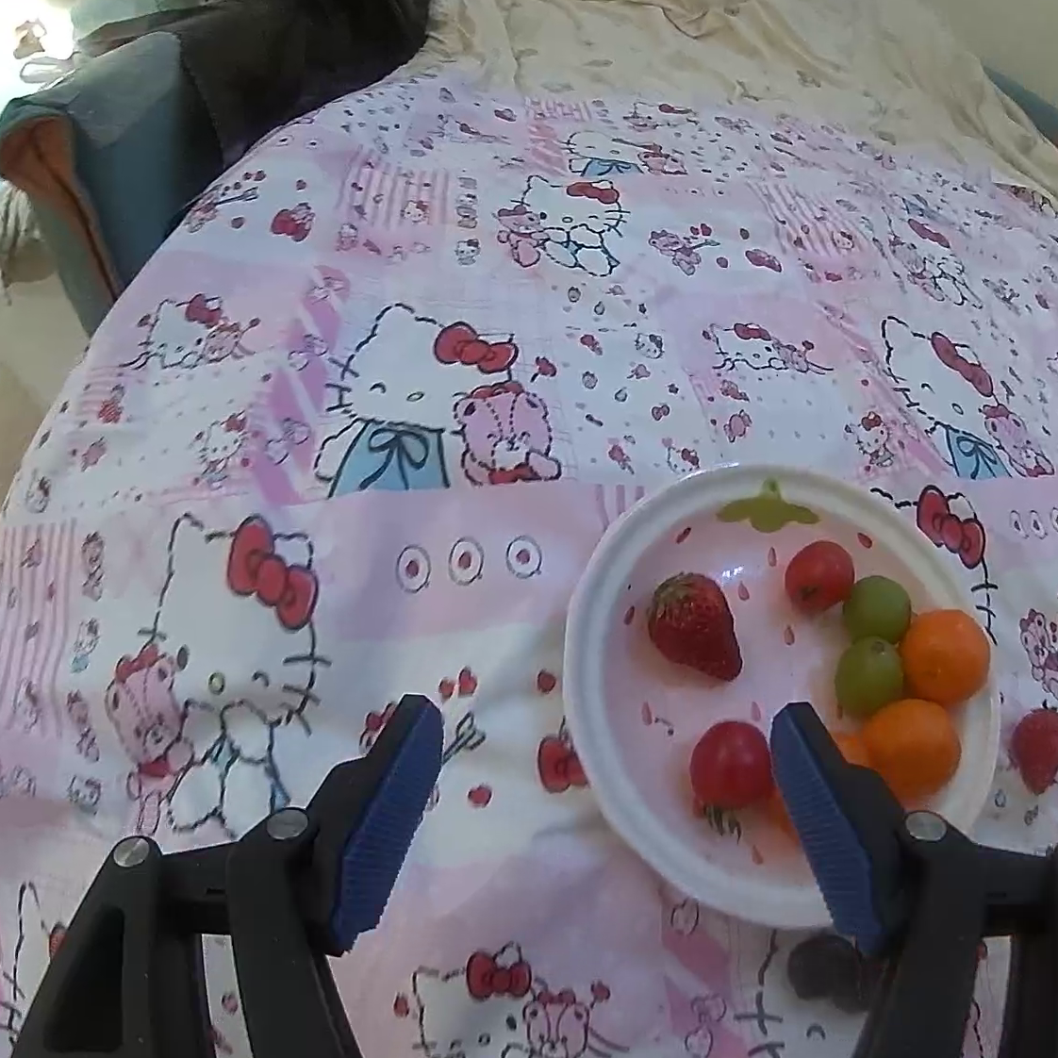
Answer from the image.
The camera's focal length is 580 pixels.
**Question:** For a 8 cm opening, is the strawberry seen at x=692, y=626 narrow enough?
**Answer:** yes

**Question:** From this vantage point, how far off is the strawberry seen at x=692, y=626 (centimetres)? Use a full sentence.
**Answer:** In camera coordinates, the strawberry seen at x=692, y=626 has a depth of 21.4 cm.

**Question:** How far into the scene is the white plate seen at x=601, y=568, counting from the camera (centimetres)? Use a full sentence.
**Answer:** Seen from the camera, the white plate seen at x=601, y=568 lies at a depth of 22.2 cm.

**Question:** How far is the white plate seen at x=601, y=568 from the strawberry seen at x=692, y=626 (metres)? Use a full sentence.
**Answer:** In the real scene, the white plate seen at x=601, y=568 and the strawberry seen at x=692, y=626 are separated by 0.041 m, point to point.

